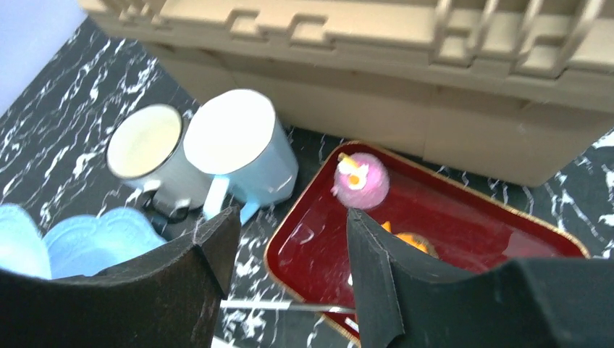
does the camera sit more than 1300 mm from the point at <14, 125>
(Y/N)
N
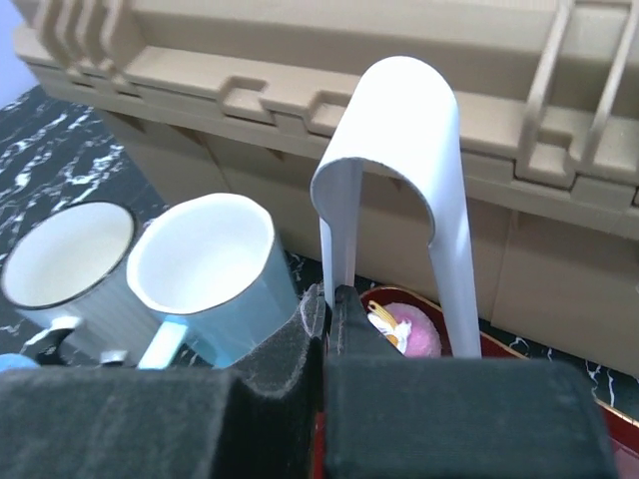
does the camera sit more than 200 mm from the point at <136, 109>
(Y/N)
Y
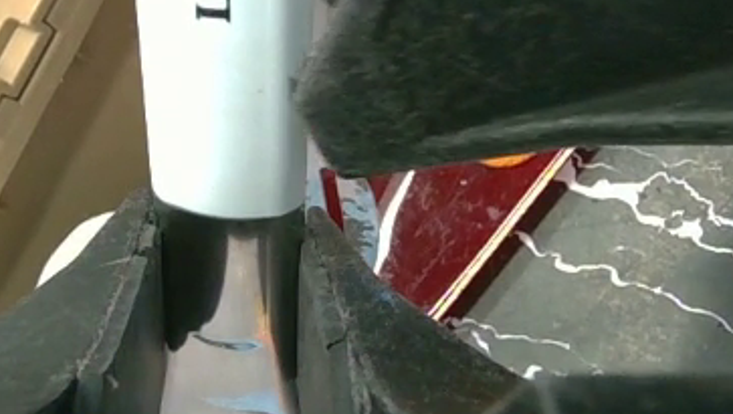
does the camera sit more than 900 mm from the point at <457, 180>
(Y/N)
N
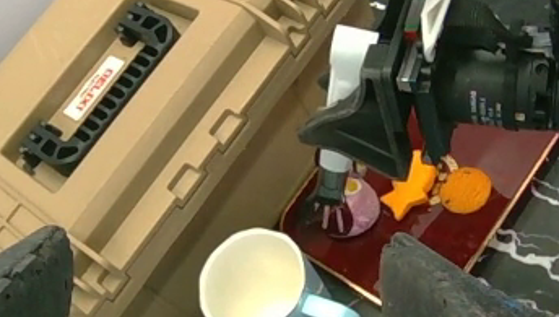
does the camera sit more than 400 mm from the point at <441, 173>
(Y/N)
Y
